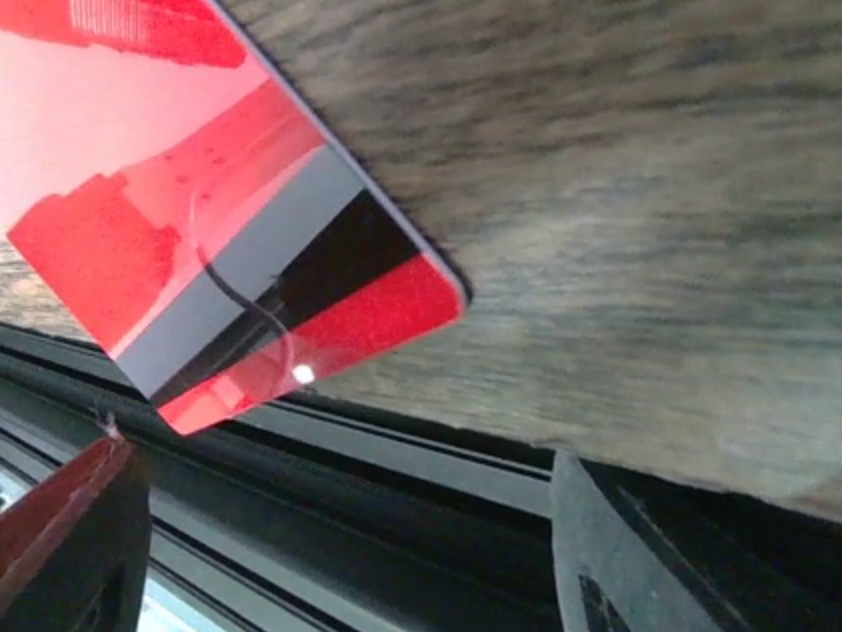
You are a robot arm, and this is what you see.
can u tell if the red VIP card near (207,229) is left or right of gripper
left
